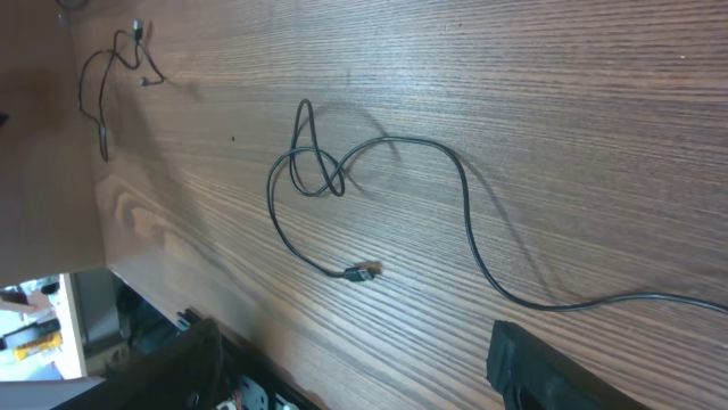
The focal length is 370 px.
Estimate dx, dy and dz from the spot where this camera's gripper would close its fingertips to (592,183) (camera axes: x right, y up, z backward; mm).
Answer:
(134, 47, -117)

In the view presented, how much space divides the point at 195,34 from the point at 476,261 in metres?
0.414

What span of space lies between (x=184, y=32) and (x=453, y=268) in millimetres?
426

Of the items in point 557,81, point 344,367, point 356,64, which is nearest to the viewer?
point 557,81

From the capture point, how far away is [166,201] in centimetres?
57.6

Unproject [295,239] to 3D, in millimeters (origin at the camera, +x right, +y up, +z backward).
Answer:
(-69, -37, -392)

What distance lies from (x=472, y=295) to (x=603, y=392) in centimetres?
22.0

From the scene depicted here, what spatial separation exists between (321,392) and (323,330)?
3.22 inches

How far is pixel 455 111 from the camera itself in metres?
0.255

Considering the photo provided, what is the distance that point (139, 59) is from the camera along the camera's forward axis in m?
0.546

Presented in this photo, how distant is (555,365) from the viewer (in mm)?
69

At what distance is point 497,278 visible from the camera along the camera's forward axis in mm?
258

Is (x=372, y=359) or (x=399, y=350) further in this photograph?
(x=372, y=359)

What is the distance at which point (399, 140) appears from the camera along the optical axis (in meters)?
0.286

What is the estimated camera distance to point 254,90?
1.277 feet

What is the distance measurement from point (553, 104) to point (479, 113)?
4.5cm

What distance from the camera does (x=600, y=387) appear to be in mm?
61

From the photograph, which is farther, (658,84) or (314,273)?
(314,273)

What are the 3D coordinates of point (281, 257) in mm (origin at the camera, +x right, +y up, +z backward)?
(-88, -60, -413)

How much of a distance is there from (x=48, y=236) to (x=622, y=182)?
0.972 meters

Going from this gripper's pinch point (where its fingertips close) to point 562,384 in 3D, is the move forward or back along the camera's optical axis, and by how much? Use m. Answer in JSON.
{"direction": "back", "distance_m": 0.030}

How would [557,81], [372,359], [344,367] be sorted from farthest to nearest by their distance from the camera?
[344,367] → [372,359] → [557,81]

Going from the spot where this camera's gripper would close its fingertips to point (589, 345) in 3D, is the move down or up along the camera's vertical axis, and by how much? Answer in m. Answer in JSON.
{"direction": "down", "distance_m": 0.053}

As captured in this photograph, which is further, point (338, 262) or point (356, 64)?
point (338, 262)

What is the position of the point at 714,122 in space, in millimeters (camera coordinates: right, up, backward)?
(170, 39, -175)

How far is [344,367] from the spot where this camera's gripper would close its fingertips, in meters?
0.316

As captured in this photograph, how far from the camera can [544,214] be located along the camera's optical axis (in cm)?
23.1
